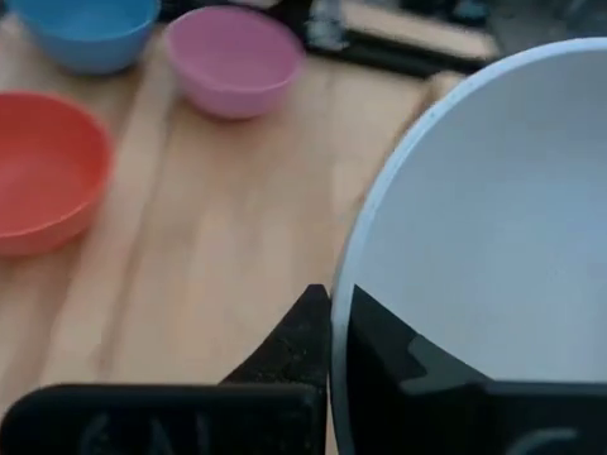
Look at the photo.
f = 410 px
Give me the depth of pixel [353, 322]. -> About 0.081 m
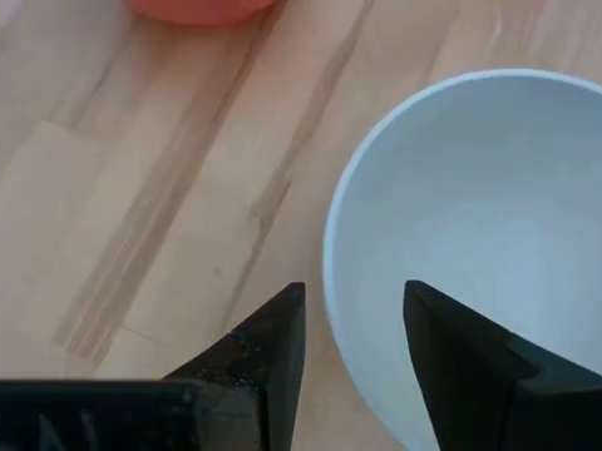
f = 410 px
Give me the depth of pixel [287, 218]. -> About 0.209 m
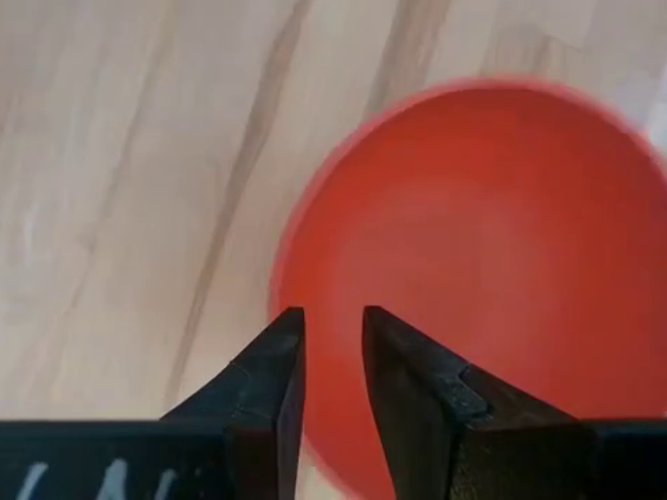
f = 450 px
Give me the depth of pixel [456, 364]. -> About 0.075 m
